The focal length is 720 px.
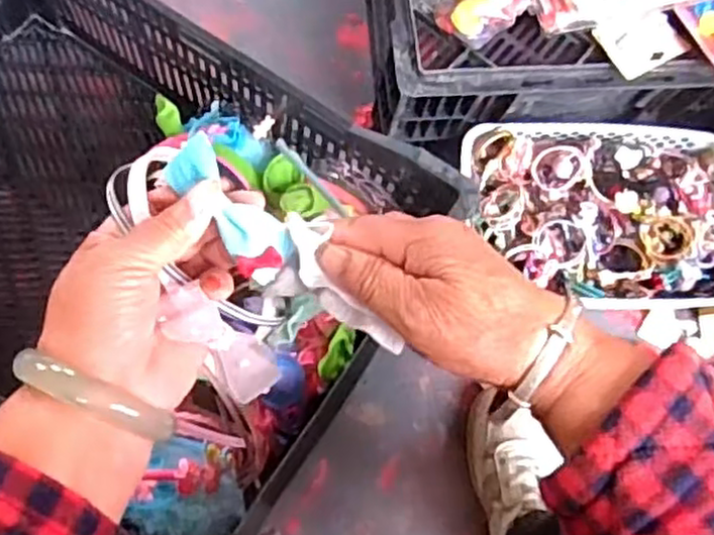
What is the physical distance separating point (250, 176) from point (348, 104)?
23.1 cm

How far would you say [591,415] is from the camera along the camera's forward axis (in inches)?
11.49

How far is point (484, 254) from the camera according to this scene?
1.043 feet

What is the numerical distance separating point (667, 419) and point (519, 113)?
546mm

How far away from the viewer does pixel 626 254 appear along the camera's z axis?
0.767 m

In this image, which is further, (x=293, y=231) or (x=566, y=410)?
(x=293, y=231)

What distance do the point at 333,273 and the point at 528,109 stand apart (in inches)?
20.38

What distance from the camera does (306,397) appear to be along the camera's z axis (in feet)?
2.186

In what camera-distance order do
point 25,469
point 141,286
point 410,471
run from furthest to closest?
point 410,471 > point 141,286 > point 25,469

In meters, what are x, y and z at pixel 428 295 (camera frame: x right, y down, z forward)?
(0.029, 0.010, 0.305)

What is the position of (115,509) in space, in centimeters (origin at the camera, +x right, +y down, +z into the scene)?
(-10.3, 10.2, 31.3)

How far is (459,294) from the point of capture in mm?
299

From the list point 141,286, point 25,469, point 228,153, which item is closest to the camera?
point 25,469

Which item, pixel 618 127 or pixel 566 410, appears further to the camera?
pixel 618 127

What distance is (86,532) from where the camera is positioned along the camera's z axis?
11.02 inches

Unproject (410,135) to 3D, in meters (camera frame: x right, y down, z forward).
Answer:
(0.058, -0.148, 0.800)

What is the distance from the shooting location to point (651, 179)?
800 millimetres

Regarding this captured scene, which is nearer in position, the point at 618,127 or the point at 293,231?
the point at 293,231

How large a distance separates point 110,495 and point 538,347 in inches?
7.35

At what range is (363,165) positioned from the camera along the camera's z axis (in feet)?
2.222

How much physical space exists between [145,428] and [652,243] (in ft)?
2.006

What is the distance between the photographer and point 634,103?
0.788m

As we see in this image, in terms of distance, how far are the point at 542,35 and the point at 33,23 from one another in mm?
610
